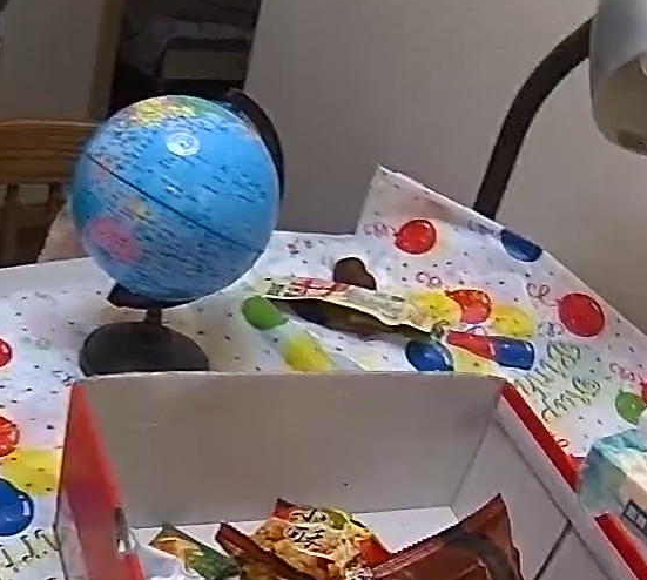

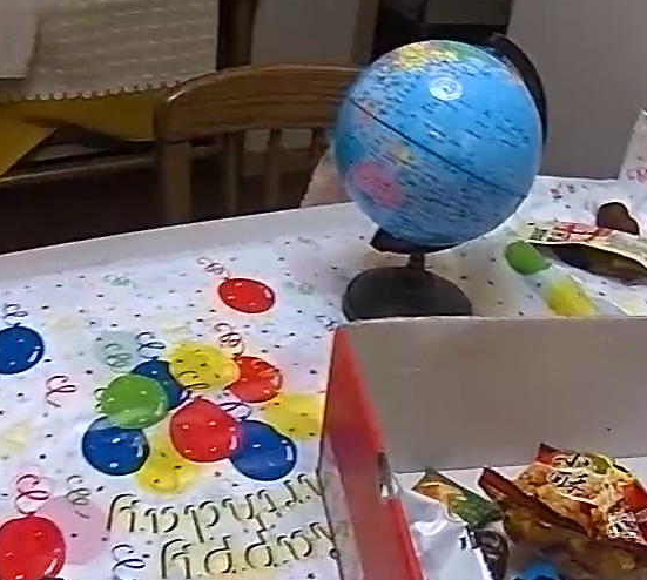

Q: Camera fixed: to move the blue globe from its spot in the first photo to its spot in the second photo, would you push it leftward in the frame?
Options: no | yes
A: no
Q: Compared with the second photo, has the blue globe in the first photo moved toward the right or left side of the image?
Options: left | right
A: left
